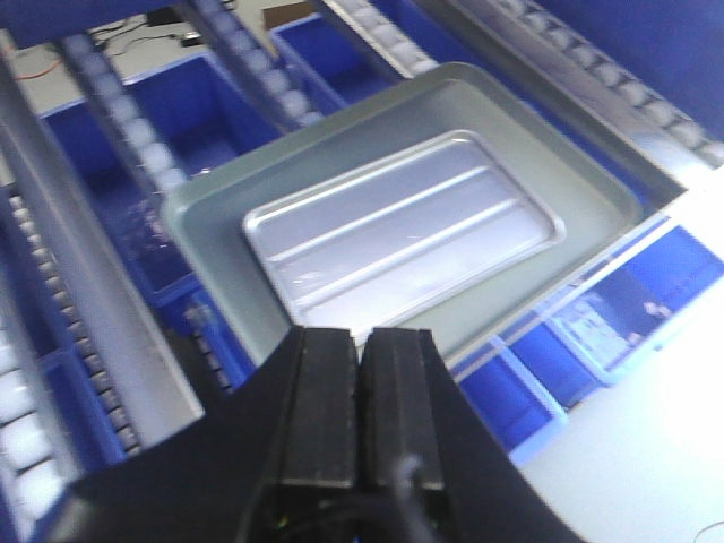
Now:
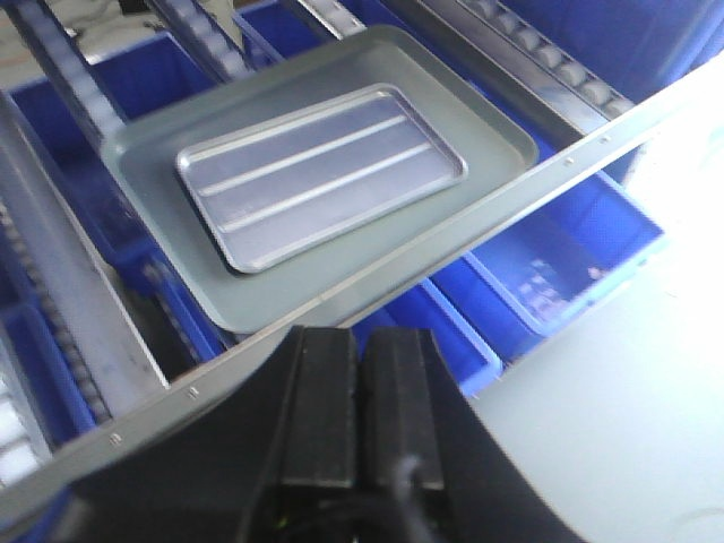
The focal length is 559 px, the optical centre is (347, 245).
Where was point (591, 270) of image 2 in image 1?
[647, 305]
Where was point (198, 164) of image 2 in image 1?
[267, 226]
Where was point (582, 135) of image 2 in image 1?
[683, 188]
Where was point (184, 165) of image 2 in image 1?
[253, 228]
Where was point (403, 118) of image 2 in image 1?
[484, 168]
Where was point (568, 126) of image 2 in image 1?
[667, 178]
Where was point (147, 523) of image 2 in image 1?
on the gripper
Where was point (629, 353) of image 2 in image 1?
[692, 396]
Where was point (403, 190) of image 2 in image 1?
[492, 254]
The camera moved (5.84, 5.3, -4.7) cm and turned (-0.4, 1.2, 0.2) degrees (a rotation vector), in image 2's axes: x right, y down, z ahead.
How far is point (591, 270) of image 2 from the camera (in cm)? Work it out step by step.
Same point in image 1: (647, 305)
Lens distortion: small
Without the rotation = (647, 305) rotated by (0.4, -1.2, -0.2) degrees = (632, 299)
Shift in x = 632 - 591 = 41 px
Pixels from centre = 632 - 347 = 285 px
Depth = (focal length * move right - pixels from centre * move ahead) / shift = (559 * 5.84 - 285 * (-4.7)) / 41 = (3264.56 - (-1339.5)) / 41 = 4604.06 / 41 = 112.3 cm
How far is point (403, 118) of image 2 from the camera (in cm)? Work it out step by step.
Same point in image 1: (484, 168)
Lens distortion: small
Without the rotation = (484, 168) rotated by (0.4, -1.2, -0.2) degrees = (472, 164)
Shift in x = 472 - 403 = 69 px
Pixels from centre = 472 - 347 = 125 px
Depth = (focal length * move right - pixels from centre * move ahead) / shift = (559 * 5.84 - 125 * (-4.7)) / 69 = (3264.56 - (-587.5)) / 69 = 3852.06 / 69 = 55.8 cm
